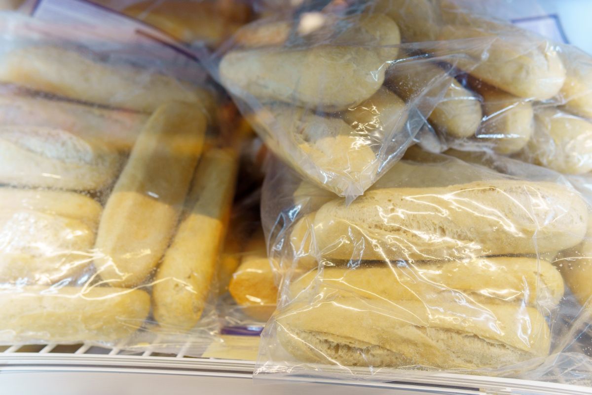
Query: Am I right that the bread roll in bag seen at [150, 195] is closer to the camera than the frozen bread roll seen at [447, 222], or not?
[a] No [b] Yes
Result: [a] No
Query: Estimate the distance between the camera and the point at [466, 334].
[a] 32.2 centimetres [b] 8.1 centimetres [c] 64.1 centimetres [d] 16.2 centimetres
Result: [a] 32.2 centimetres
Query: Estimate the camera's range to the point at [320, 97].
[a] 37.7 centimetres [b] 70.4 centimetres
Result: [a] 37.7 centimetres
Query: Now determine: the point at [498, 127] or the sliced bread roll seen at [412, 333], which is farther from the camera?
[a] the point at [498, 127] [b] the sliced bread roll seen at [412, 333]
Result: [a] the point at [498, 127]
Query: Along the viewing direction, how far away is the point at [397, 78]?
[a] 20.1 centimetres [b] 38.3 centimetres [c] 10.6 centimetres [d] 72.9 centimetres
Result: [b] 38.3 centimetres
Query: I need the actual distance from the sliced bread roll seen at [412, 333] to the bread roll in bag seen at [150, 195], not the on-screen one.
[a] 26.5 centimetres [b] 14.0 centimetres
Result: [a] 26.5 centimetres
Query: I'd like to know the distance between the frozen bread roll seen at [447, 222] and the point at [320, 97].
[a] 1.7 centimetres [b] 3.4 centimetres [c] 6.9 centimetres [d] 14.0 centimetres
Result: [d] 14.0 centimetres
